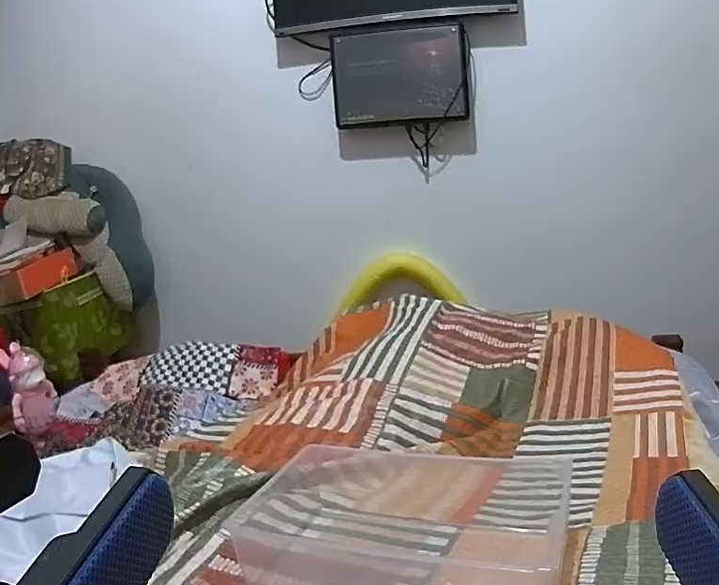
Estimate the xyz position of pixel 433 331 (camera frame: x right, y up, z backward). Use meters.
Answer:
(0.119, -0.063, -0.934)

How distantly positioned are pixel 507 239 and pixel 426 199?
0.27 meters

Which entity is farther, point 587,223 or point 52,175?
point 52,175

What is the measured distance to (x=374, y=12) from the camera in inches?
60.47

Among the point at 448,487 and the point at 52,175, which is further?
the point at 52,175

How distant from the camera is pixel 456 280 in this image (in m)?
1.78

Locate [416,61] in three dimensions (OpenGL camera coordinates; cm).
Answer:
(15.2, 65.5, -155.0)

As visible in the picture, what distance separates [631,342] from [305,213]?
1189mm

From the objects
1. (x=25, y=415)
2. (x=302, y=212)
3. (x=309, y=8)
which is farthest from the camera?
(x=302, y=212)

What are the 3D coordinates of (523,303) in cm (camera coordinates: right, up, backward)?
(50.7, -3.2, -175.2)

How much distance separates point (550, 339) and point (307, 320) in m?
1.12

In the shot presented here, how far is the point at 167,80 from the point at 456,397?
153.8 centimetres

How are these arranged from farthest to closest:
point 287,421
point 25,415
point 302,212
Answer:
point 302,212
point 25,415
point 287,421

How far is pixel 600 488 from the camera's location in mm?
563

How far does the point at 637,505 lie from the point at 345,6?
1.52 meters

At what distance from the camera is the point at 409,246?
1780mm

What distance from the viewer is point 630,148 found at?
1549mm

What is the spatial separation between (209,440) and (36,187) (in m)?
1.52

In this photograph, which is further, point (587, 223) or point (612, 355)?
point (587, 223)

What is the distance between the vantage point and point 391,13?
5.012 feet

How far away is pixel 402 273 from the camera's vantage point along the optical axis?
1.78m

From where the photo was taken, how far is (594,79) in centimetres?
151.8

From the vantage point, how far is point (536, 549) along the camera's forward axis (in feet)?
1.46
